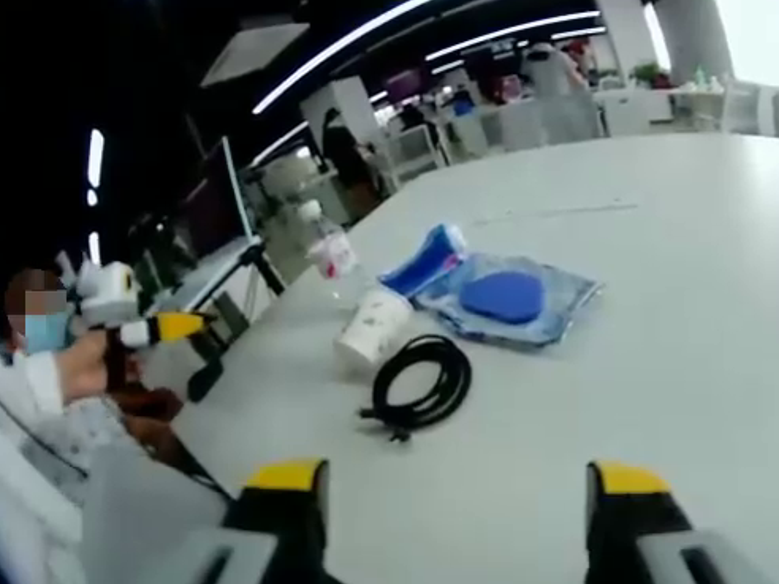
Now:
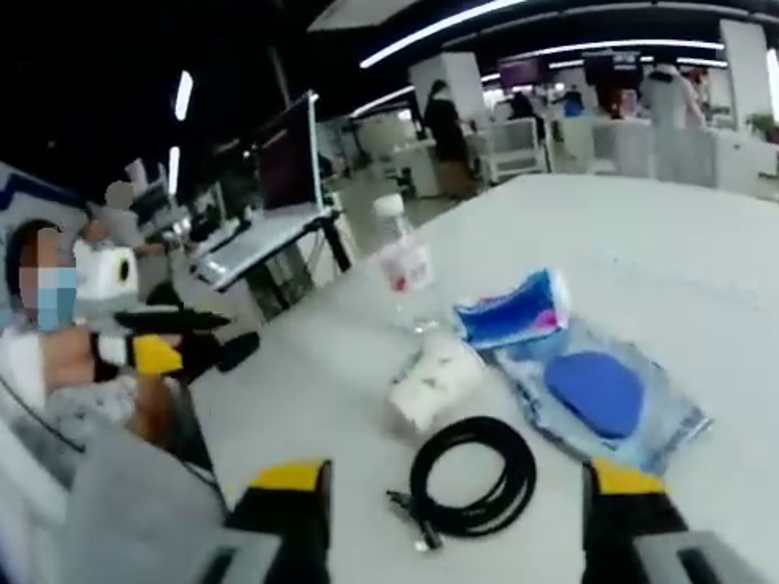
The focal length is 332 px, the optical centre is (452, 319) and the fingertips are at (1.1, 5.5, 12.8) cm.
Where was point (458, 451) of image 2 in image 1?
[405, 372]
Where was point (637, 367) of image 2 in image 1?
[532, 273]
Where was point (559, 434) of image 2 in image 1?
[480, 332]
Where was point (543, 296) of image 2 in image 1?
[444, 245]
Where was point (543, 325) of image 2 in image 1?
[449, 264]
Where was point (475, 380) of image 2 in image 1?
[405, 316]
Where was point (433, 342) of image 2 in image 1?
[365, 298]
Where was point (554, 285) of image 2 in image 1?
[451, 233]
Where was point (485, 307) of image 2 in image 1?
[401, 269]
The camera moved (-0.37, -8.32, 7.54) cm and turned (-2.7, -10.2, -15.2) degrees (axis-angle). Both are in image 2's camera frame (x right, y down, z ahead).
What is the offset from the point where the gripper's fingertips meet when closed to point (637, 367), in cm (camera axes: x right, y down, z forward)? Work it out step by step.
Same point in image 1: (532, 273)
Lens distortion: too large to triangulate
Estimated depth ≈ 28.0 cm
Right of the camera ≈ 17.7 cm
Down from the camera ≈ 4.6 cm
Offset = (right, down, depth) - fingertips = (17.7, 4.6, 28.0) - (1.1, 5.5, 12.8) = (16.6, -0.9, 15.2) cm
Is that point where the fingertips would close? no
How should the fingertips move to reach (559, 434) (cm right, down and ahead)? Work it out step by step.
Same point in image 1: (480, 332)
Lens distortion: too large to triangulate
Estimated depth ≈ 25.3 cm
Right of the camera ≈ 8.9 cm
Down from the camera ≈ 9.5 cm
Offset = (right, down, depth) - fingertips = (8.9, 9.5, 25.3) - (1.1, 5.5, 12.8) = (7.8, 4.0, 12.5) cm
Is that point where the fingertips would close? no
